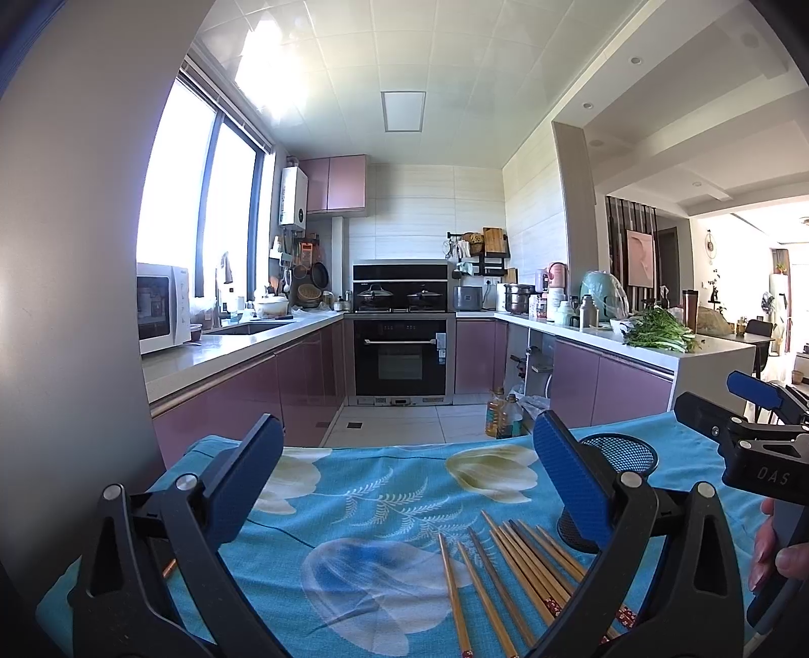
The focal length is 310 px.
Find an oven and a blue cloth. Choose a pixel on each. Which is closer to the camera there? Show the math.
Oven: pixel (403, 357), depth ~ 251.6 cm
Blue cloth: pixel (335, 558), depth ~ 22.0 cm
Depths: 22.0 < 251.6
Answer: blue cloth
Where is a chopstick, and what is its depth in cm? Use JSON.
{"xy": [450, 576], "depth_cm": 20.0}
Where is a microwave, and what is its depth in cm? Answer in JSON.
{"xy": [164, 304], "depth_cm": 68.0}
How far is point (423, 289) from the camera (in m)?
2.765
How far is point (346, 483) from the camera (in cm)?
34.1
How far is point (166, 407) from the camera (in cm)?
46.9
